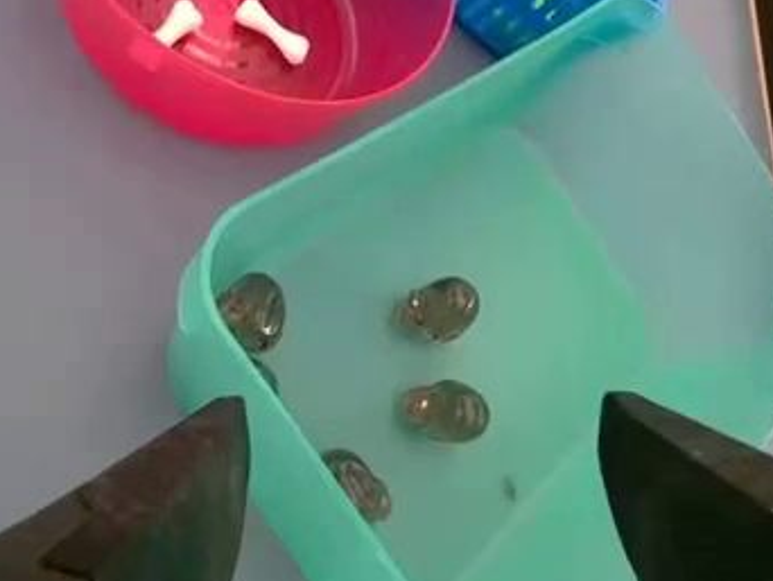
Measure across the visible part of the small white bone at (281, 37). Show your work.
Actual size: about 2.5 cm
Edge pixels: (239, 5), (306, 56)
Size in the image = sqrt((306 - 239)^2 + (56 - 5)^2) = 84 px
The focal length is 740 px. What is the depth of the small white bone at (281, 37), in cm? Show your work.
Distance from the camera = focal length * actual size / size in the image = 740 * 2.5 / 84 = 22.0 cm
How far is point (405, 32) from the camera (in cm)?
22.8
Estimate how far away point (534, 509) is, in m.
0.24
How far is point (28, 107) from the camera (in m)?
0.20
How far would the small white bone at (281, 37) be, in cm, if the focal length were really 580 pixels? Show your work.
Distance from the camera = focal length * actual size / size in the image = 580 * 2.5 / 84 = 17.3 cm
